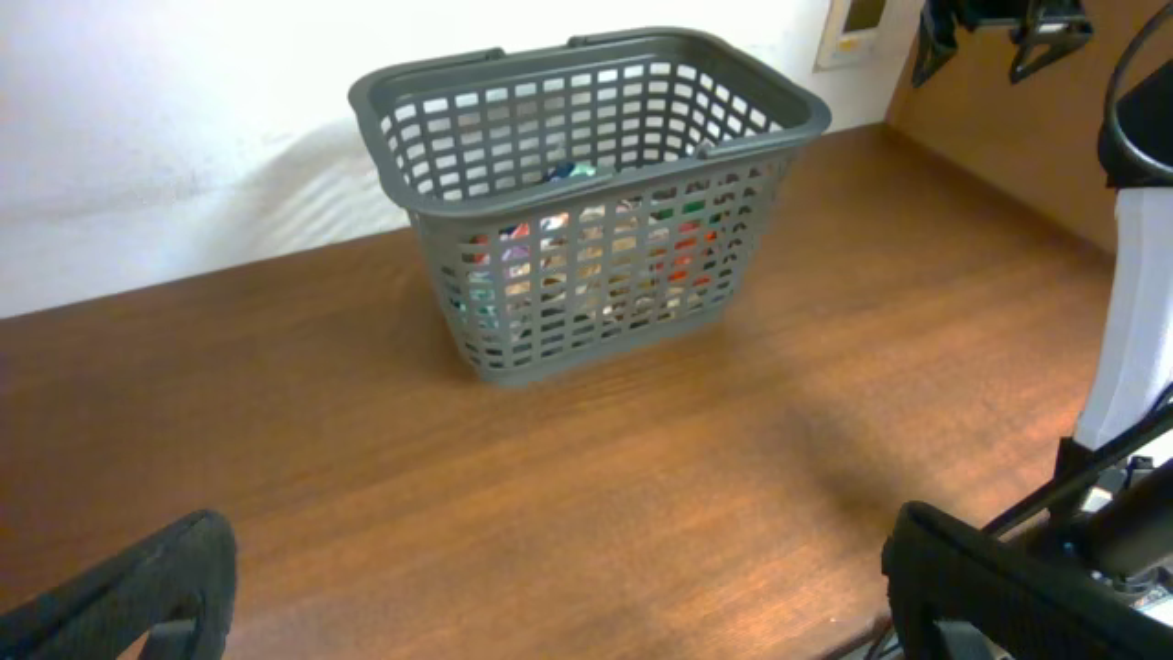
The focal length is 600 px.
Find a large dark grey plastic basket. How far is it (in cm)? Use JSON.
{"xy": [548, 321], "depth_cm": 60.7}
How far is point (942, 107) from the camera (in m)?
1.084
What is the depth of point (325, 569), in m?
0.530
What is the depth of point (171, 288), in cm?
79.5
